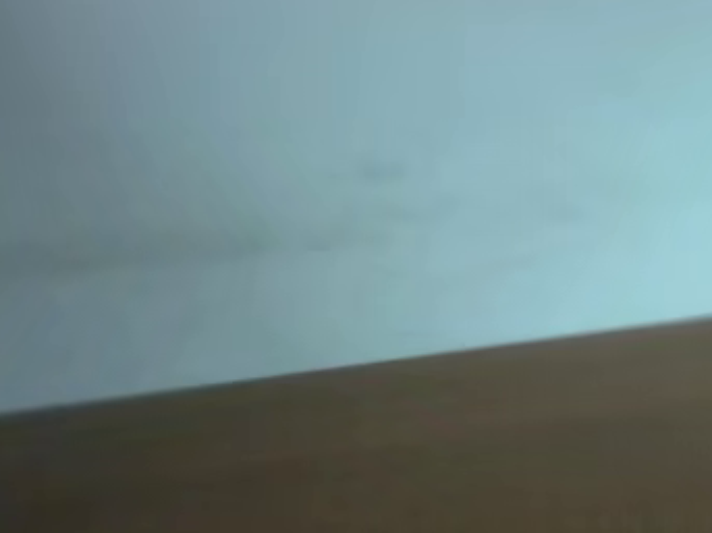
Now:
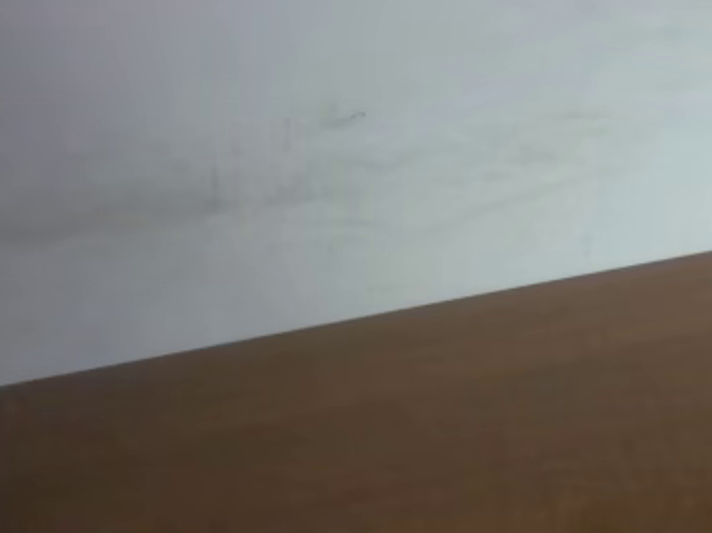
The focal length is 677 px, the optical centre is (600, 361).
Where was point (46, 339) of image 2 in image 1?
[85, 367]
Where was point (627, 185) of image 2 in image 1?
[654, 246]
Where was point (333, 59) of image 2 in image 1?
[380, 116]
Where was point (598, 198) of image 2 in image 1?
[625, 257]
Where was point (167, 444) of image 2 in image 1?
[194, 479]
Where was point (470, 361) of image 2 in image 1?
[492, 412]
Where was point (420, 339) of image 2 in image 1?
[444, 386]
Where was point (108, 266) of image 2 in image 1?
[151, 301]
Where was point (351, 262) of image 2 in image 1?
[382, 308]
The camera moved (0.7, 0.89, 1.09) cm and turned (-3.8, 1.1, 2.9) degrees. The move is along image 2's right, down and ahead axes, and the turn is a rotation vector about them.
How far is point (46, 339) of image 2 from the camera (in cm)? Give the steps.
In image 1: (85, 367)
Lens distortion: too large to triangulate
Depth ≈ 55.4 cm
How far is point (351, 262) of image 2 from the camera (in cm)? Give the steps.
In image 1: (382, 308)
Lens distortion: small
Without the rotation = (382, 308) rotated by (3.8, -1.1, -2.9) degrees = (362, 274)
Parallax in y = 274 − 262 = 12 px
Pixels from centre = 274 − 361 = -87 px
Depth = (focal length × move down − pixels from centre × move ahead) ÷ parallax = (677 × 0.89 − (-87) × 1.09) ÷ 12 = (602.53 − (-94.83)) ÷ 12 = 697.36 ÷ 12 = 58.1 cm
